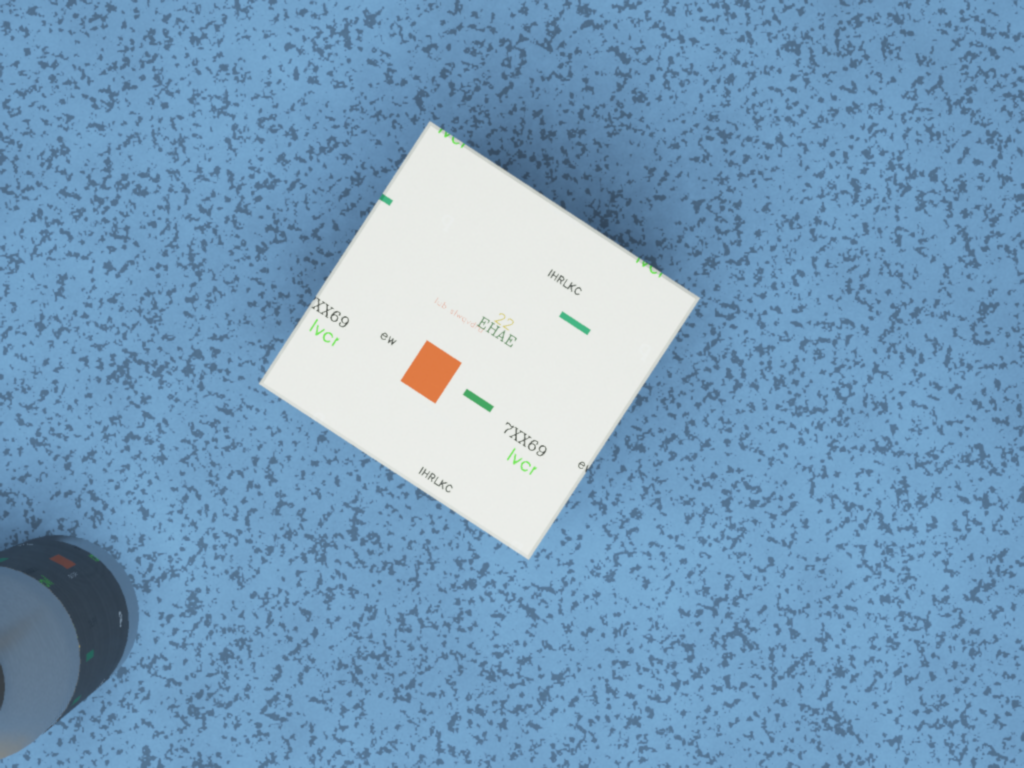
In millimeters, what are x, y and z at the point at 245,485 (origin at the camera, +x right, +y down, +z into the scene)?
(-77, 29, 551)

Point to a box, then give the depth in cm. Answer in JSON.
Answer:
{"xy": [479, 340], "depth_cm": 42.9}

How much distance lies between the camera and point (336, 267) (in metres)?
0.43

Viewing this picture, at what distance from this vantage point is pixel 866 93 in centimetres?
54.9

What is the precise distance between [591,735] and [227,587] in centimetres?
11.4

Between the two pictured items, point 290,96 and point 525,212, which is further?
point 290,96

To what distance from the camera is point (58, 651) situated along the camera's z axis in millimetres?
461

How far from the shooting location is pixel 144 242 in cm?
55.0

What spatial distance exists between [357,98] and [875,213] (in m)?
0.15

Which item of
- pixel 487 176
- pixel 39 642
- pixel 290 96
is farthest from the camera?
pixel 290 96

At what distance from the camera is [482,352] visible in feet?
1.41

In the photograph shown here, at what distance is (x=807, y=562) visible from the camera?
1.811 ft

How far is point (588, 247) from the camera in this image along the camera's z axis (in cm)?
42.8

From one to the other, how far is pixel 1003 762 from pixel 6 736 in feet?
0.93

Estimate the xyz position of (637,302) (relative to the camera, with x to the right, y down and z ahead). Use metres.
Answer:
(0.028, -0.018, 0.428)

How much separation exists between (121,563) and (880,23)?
0.27 metres

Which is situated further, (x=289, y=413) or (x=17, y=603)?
(x=289, y=413)

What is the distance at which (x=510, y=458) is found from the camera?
429 millimetres
